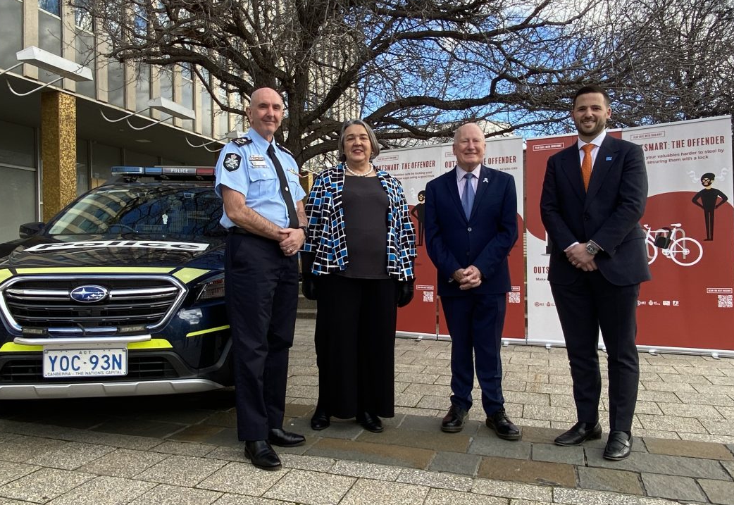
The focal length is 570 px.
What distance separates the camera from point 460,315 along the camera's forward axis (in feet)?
12.2

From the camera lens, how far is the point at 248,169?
128 inches

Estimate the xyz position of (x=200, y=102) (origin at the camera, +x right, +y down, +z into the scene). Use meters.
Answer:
(-5.25, -4.72, 17.78)

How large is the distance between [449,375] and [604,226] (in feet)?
8.14

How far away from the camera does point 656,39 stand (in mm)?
8222

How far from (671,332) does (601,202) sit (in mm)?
3628

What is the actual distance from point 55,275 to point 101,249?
0.45m

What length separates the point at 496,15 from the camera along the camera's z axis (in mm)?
8266

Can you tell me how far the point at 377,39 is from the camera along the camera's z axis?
27.2 feet

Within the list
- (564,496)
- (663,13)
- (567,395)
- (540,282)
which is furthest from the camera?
(663,13)

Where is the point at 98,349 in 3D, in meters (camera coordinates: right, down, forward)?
(-1.48, 0.54, 3.11)

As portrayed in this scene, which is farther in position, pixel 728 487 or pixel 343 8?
pixel 343 8

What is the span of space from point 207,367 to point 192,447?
0.48 metres

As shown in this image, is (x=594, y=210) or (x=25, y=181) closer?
(x=594, y=210)

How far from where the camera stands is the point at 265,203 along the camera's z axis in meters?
3.27

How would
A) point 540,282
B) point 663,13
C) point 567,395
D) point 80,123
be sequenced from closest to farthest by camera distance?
1. point 567,395
2. point 540,282
3. point 663,13
4. point 80,123

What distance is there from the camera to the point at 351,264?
3.54 meters

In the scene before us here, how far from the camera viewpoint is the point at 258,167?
3.27 metres

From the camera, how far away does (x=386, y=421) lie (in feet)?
12.8

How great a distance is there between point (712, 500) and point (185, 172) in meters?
4.36

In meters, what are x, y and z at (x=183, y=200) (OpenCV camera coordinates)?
(-1.52, -0.43, 4.68)

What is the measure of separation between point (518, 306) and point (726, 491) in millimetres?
3989
